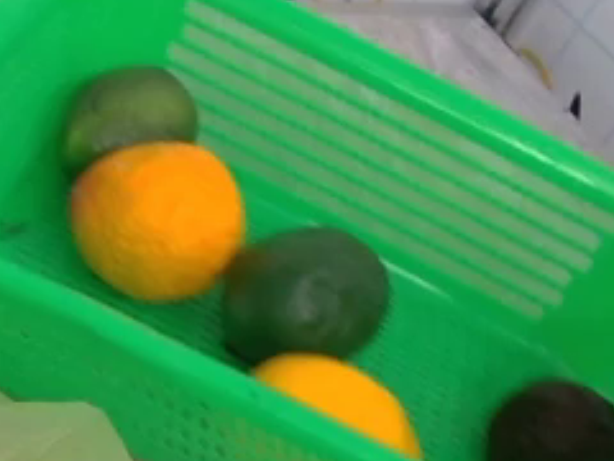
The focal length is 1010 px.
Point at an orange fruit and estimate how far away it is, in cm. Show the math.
Pixel: (159, 221)
Endpoints: (72, 221), (244, 221)
Size in the image = 244 - 72 = 172 px
True size ~ 7.5 cm
Depth = focal length * true size / size in the image = 1010 * 7.5 / 172 = 44.0 cm
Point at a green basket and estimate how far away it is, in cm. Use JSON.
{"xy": [535, 262], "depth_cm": 51.3}
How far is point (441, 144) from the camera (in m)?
0.49
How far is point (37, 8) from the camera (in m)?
0.43
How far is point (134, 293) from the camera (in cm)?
44.9
